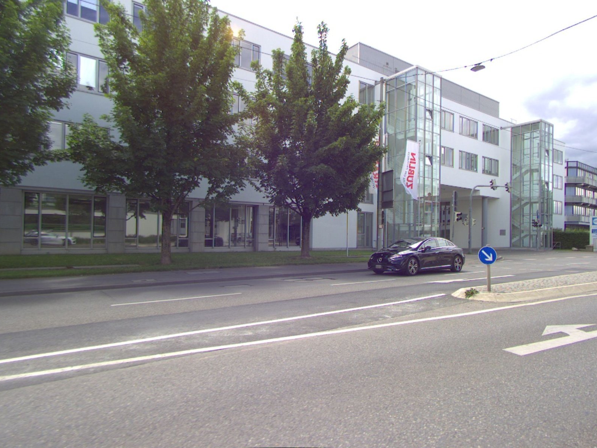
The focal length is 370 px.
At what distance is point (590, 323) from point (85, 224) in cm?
2704

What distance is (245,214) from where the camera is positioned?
1107 inches

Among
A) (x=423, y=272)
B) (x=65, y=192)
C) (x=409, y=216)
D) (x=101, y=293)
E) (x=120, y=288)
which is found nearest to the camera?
(x=101, y=293)

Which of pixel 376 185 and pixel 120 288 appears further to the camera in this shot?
pixel 376 185

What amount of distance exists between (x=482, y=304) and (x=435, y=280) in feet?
14.1

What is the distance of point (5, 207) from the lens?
695 inches

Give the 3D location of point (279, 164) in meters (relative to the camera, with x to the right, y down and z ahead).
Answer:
(-0.79, -2.36, 15.29)

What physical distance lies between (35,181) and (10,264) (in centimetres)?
620

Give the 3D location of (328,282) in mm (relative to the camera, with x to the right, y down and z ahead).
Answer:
(953, 1810, 11861)

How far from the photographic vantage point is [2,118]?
11.2m

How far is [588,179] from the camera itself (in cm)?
7560

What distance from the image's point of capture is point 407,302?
801cm

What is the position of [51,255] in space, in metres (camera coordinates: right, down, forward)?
(-11.68, 1.43, 17.08)

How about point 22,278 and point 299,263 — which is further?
point 299,263

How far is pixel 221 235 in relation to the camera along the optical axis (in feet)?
85.9

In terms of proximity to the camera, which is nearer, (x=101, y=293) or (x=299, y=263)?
(x=101, y=293)

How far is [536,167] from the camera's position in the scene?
42.5m

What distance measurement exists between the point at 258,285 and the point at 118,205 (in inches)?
526

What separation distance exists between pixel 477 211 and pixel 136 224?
40898 mm

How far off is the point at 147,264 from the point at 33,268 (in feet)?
13.1

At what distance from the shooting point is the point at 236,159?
16.0 m

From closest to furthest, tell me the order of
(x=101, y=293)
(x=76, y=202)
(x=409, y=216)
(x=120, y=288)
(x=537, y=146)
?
(x=101, y=293) → (x=120, y=288) → (x=76, y=202) → (x=409, y=216) → (x=537, y=146)

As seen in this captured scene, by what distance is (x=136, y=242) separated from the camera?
87.9ft
